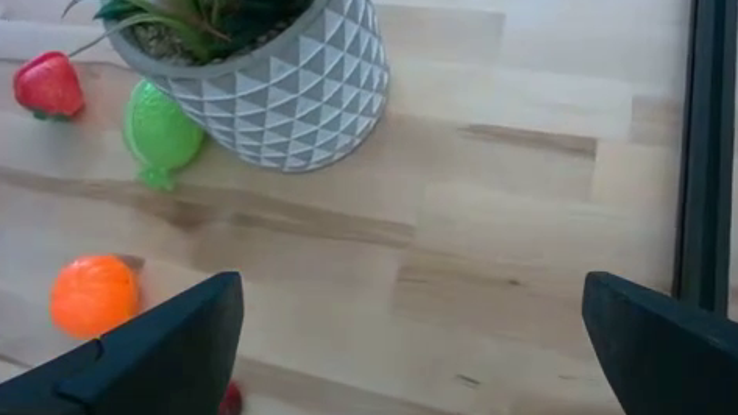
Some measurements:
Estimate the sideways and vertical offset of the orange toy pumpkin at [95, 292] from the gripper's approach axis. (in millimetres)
left 183 mm, down 100 mm
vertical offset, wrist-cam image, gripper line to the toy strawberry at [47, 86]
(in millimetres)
up 10 mm
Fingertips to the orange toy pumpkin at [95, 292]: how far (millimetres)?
roughly 271 mm
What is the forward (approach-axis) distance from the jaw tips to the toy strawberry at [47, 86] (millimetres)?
roughly 281 mm
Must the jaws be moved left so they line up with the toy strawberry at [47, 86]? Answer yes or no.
yes
